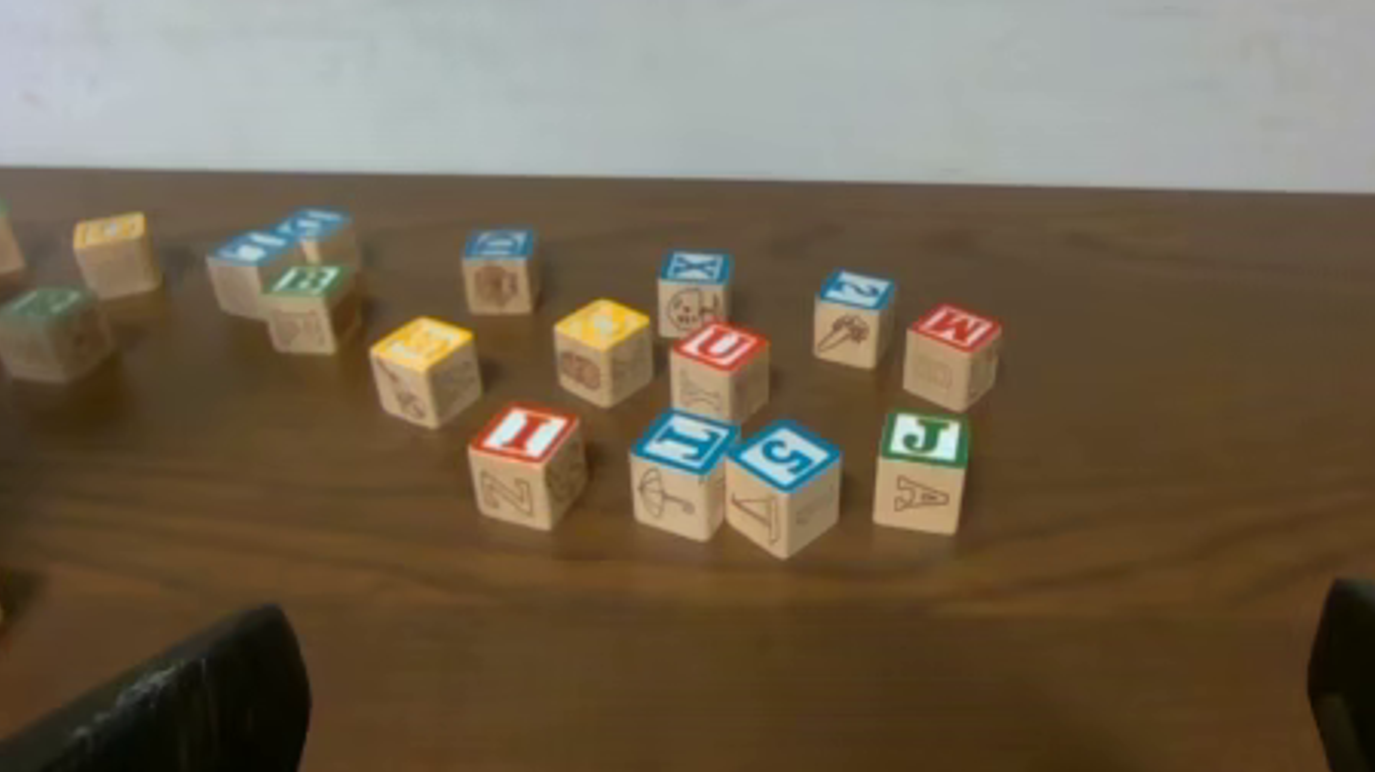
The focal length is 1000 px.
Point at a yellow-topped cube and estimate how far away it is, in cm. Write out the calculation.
Position in the image: (601, 338)
Opposite edges: (603, 301), (603, 405)
Apparent span = 405 - 301 = 104 px
Actual span: about 4.3 cm
Distance from the camera = focal length * actual span / apparent span = 1000 * 4.3 / 104 = 41.3 cm
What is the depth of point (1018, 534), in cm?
34.9
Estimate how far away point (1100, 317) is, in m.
0.480
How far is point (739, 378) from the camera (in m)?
0.387
